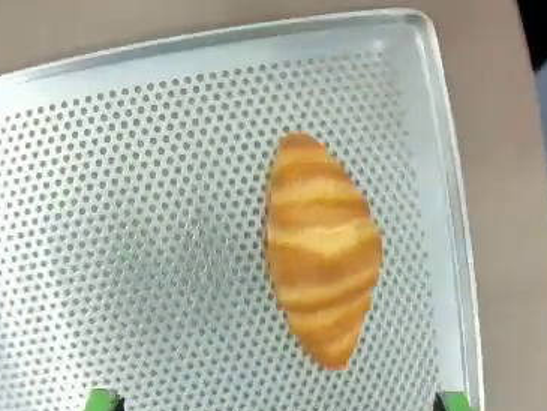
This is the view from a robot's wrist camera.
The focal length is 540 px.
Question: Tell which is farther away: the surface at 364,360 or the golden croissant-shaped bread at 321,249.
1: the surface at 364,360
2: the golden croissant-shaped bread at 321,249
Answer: 1

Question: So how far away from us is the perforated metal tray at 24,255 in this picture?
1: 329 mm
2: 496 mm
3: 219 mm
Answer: 1

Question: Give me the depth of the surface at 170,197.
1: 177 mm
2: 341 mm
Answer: 2

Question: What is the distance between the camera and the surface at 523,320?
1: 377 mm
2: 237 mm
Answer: 1

